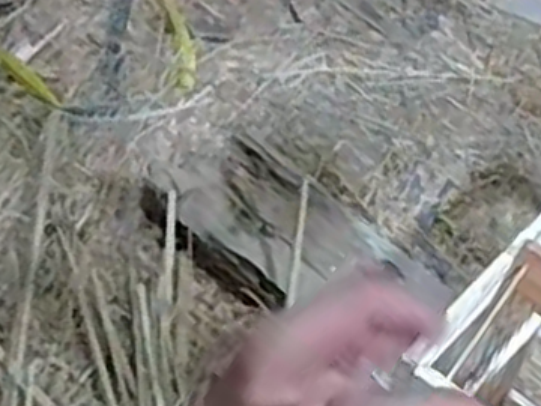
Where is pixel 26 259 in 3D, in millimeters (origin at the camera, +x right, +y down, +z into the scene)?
(-230, 52, 969)

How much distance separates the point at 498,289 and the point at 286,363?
0.335 meters

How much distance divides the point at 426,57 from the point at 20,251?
1.712 feet

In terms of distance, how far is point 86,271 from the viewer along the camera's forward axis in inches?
38.10

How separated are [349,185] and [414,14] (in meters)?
0.312

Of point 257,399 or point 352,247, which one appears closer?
point 257,399

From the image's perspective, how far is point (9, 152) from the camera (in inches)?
42.01

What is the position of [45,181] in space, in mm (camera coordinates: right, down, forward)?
(-228, -24, 1032)

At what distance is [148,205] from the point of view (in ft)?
3.323

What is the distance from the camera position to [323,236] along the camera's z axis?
37.78 inches

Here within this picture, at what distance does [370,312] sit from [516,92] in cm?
95.1

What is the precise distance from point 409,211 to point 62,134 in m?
0.382

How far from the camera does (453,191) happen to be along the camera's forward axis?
1041 millimetres

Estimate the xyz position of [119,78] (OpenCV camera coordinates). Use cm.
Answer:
(-17.3, -14.4, 114.0)

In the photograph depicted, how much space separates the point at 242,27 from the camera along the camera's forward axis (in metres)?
1.213

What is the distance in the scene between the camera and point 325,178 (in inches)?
41.39

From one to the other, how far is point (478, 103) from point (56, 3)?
531mm

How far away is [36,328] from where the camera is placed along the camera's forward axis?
923 millimetres

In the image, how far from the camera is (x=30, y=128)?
1.089m
